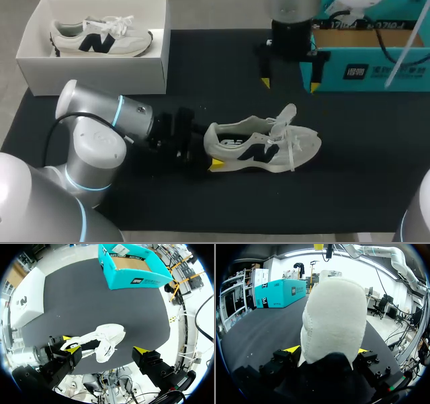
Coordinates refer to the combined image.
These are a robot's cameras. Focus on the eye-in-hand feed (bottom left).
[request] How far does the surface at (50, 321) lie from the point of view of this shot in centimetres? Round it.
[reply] 29
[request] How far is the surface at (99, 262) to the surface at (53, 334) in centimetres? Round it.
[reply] 51
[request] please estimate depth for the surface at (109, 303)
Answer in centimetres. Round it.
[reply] 33
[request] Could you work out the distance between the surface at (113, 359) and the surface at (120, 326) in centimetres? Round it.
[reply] 18
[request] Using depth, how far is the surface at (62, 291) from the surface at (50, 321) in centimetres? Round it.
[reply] 18
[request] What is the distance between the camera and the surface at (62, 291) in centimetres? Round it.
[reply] 31
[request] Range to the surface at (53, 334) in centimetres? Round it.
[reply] 30
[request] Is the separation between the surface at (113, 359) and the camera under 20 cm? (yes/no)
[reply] No
